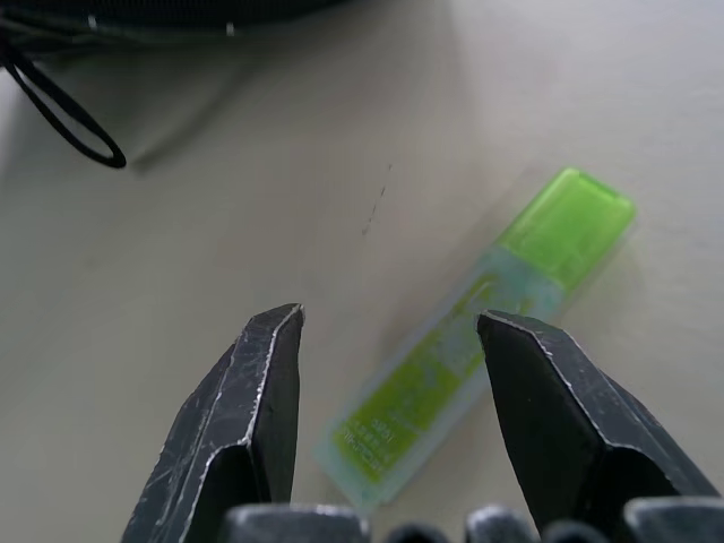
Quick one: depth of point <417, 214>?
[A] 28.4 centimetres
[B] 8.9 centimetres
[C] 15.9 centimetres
[C] 15.9 centimetres
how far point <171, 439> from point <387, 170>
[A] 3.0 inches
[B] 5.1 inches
[B] 5.1 inches
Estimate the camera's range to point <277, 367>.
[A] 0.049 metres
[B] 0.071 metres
[B] 0.071 metres
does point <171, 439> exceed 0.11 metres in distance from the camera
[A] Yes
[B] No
[B] No
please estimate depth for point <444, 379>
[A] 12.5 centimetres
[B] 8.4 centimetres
[A] 12.5 centimetres
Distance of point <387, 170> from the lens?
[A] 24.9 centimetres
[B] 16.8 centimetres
[B] 16.8 centimetres
